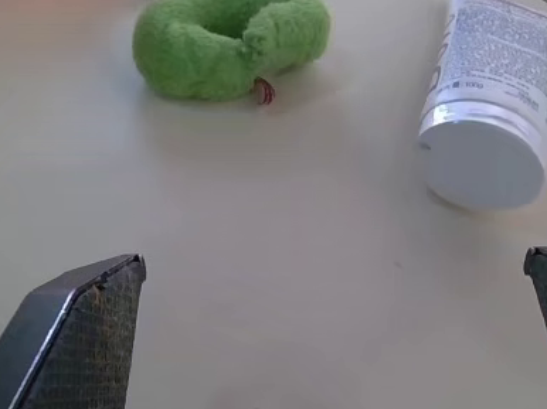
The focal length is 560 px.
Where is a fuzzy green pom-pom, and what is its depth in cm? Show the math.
Location: (207, 37)
Endpoints: (133, 42), (326, 42)
Apparent size = 326 − 133 = 193 px
Real size ≈ 7.2 cm
Depth = focal length × real size ÷ apparent size = 560 × 7.2 ÷ 193 = 20.9 cm
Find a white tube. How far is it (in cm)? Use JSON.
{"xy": [486, 111], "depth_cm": 17.4}
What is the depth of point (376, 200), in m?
0.179
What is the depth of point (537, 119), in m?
0.180
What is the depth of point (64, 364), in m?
0.068
